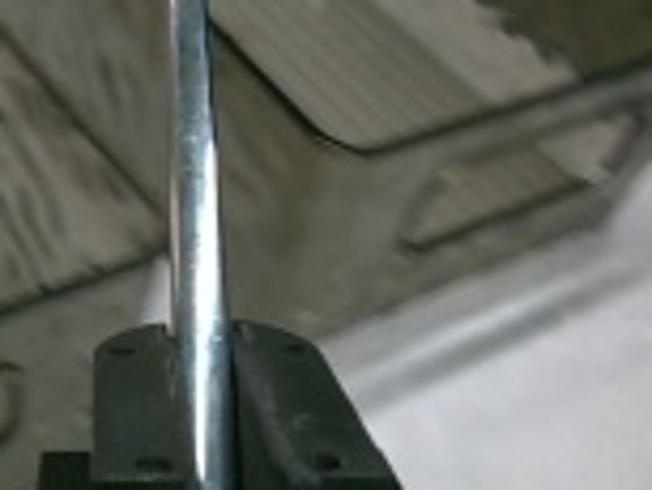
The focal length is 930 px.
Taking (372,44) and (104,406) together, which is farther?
(372,44)

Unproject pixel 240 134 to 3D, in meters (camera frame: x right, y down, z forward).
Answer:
(-0.021, -0.026, 0.223)

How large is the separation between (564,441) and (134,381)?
0.637 feet

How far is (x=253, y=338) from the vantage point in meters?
0.108

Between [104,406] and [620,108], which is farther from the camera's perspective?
[620,108]

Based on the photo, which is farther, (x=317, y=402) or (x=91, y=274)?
(x=91, y=274)

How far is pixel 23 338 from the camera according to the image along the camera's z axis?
156 millimetres

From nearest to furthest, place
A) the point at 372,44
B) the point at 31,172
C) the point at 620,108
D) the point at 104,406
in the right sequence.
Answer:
the point at 104,406, the point at 31,172, the point at 620,108, the point at 372,44

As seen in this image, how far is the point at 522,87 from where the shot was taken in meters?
0.351

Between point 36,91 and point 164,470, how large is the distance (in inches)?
5.56

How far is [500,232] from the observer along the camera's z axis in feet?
0.920

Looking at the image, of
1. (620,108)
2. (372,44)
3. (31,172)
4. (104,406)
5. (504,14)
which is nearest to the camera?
(104,406)

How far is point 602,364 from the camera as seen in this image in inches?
11.36

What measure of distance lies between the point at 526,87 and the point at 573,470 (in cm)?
14.7

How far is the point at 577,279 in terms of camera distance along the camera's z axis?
1.022 ft

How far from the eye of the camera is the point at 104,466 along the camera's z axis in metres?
0.077

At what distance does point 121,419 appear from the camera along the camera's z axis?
0.084 m

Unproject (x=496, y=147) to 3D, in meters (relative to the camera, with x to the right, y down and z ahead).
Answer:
(0.038, -0.022, 0.233)

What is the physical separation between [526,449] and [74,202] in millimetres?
138

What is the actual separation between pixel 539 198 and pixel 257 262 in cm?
9.2

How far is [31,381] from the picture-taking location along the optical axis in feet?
0.549

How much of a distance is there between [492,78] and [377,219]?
150mm

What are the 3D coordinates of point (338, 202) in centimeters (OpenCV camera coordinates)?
(0.2, -0.9, 21.3)
